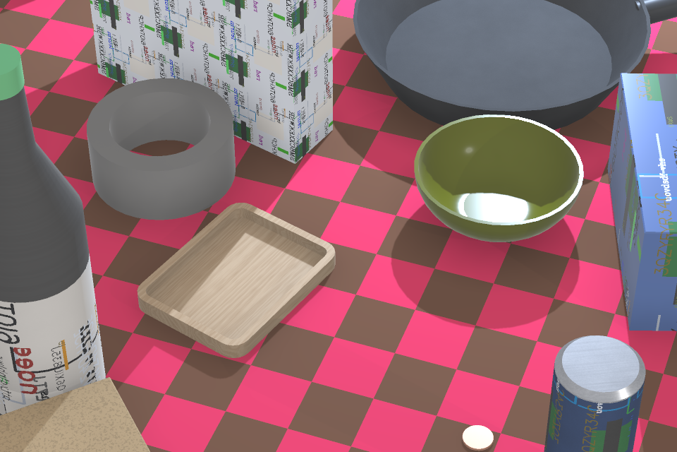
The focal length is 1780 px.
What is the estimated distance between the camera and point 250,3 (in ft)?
4.263

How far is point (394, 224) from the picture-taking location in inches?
52.21

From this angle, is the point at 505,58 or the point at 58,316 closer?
the point at 58,316

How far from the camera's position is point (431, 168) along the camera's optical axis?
133.9 cm

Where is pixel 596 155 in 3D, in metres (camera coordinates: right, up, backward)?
(0.201, 0.055, -1.384)

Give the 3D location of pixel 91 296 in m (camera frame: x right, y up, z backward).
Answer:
(-0.152, -0.044, -1.097)

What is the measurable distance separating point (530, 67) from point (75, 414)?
0.542 m

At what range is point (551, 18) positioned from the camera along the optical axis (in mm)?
1509

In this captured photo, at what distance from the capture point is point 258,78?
1.343 m

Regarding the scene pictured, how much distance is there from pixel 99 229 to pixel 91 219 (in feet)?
0.043

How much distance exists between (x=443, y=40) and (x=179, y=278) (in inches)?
13.64

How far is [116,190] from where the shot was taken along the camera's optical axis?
1323 mm

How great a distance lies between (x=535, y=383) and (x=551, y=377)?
1.2cm

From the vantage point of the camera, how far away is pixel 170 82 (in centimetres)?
137.5

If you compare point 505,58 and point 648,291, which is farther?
point 505,58

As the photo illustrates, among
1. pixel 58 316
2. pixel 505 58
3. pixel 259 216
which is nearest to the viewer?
pixel 58 316

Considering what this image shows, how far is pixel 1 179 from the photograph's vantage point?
3.330ft
